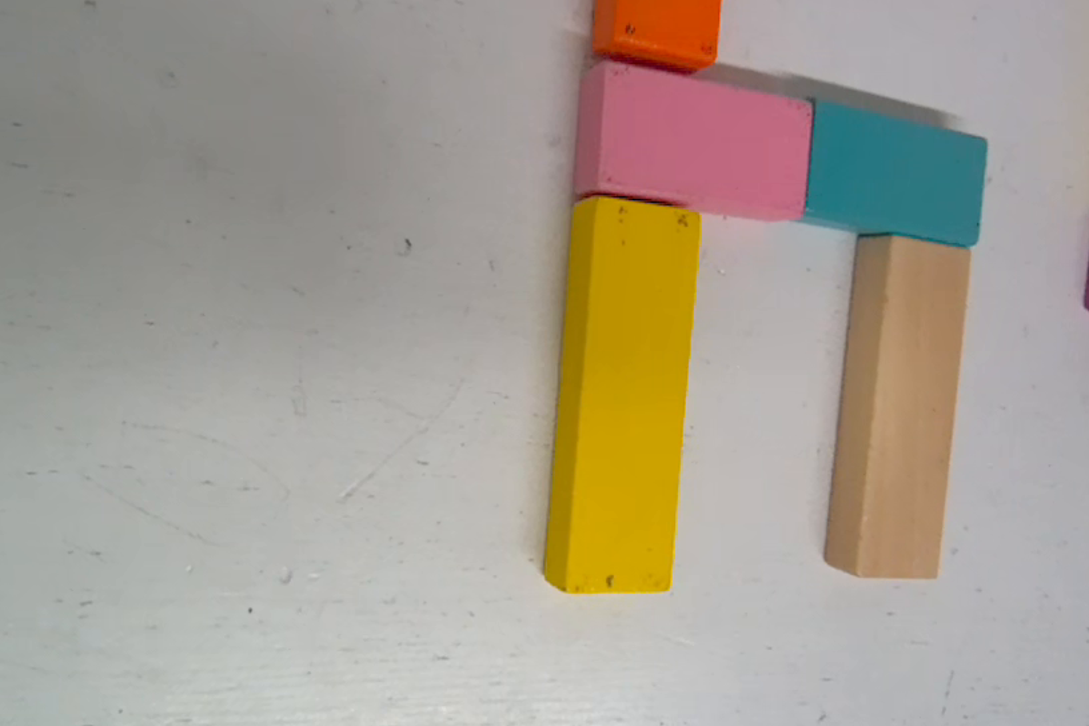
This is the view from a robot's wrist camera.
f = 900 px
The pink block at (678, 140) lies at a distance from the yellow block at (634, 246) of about 2.6 cm.
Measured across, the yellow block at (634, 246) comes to 3.1 cm.
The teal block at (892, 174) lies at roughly 23.8 cm from the camera.
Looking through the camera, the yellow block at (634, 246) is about 21.3 cm away.
